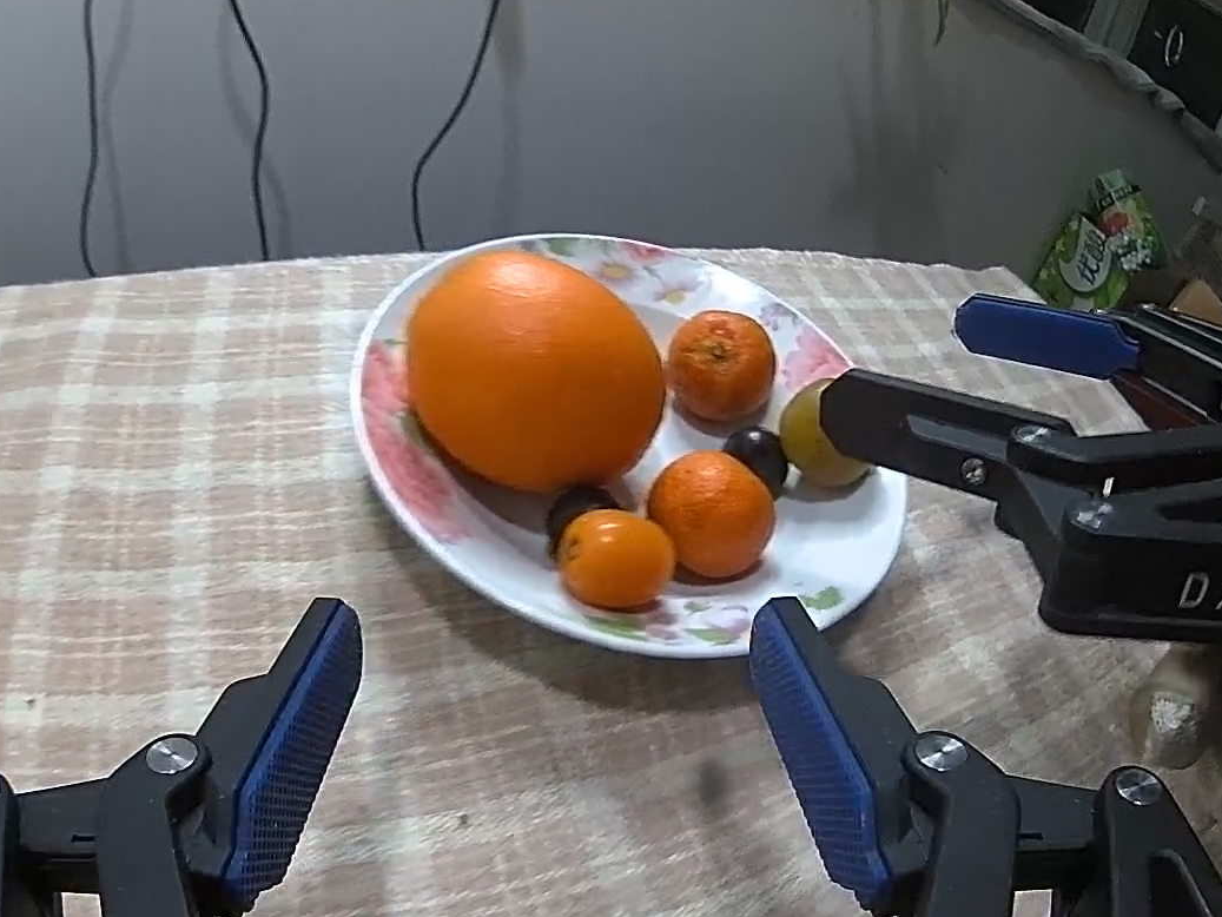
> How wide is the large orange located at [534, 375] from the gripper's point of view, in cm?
Around 7.4 cm, I'd say.
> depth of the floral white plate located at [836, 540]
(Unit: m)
The floral white plate located at [836, 540] sits about 0.207 m away.
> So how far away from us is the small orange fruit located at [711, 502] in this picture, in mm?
Close to 190 mm.
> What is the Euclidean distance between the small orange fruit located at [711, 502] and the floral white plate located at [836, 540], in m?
Just about 0.049 m.
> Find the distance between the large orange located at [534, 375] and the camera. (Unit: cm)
Roughly 18.1 cm.
